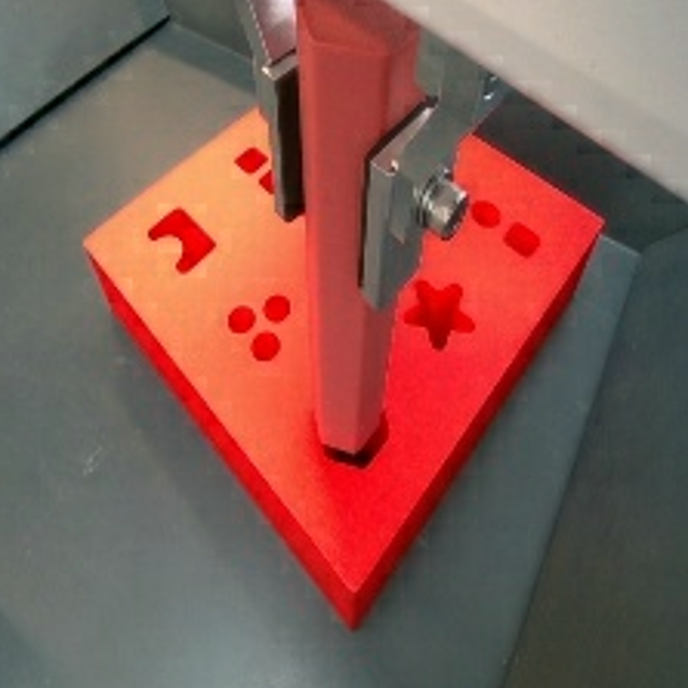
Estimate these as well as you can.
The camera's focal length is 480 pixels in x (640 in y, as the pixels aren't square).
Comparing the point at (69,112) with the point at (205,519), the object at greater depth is the point at (69,112).
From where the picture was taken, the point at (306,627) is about 240 millimetres away.
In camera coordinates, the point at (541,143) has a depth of 365 millimetres.
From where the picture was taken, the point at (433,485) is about 232 millimetres away.
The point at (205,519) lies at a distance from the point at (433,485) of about 125 millimetres.
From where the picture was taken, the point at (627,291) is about 340 millimetres away.
